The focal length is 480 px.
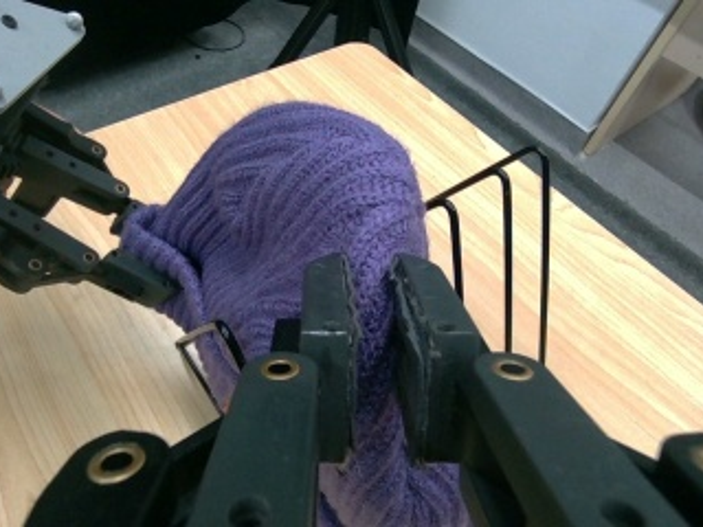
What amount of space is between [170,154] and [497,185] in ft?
0.991

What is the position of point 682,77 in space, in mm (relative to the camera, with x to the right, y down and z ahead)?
(993, -559, 1474)

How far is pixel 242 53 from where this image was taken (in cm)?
152.6

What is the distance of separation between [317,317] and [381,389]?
0.024m

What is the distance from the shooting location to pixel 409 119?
49.1 centimetres

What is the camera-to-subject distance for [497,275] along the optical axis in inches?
15.34

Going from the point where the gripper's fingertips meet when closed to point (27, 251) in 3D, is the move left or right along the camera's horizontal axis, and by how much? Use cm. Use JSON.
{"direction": "left", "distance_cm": 13.2}

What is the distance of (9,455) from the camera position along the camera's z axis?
0.269m

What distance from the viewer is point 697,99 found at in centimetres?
164.1

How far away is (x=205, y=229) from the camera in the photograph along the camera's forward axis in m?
0.195

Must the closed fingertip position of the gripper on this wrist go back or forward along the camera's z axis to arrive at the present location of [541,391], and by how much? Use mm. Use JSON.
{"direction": "back", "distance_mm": 48}

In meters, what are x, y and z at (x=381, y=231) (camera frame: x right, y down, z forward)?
(0.007, -0.008, 0.116)

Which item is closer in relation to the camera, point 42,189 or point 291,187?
point 291,187

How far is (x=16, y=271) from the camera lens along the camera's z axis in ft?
0.582

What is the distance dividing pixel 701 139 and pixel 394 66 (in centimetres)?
143.1

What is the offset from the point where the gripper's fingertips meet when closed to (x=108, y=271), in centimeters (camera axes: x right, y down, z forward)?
(-11.1, -0.3, 9.4)

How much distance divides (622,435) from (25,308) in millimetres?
418

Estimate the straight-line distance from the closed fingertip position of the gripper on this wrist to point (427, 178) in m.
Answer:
0.349

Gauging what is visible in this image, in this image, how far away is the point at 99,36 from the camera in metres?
1.285

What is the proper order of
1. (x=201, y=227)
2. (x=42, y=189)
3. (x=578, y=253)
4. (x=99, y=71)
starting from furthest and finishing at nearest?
1. (x=99, y=71)
2. (x=578, y=253)
3. (x=42, y=189)
4. (x=201, y=227)

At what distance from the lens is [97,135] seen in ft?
1.396

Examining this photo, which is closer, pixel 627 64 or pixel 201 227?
pixel 201 227

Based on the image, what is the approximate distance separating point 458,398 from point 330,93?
46.9 cm

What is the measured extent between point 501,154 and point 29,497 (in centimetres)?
46.1

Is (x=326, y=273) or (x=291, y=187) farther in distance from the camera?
(x=291, y=187)

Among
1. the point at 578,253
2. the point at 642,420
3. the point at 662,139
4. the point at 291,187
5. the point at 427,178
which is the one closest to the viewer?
the point at 291,187

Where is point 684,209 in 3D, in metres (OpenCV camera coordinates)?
(0.900, -0.146, 1.328)
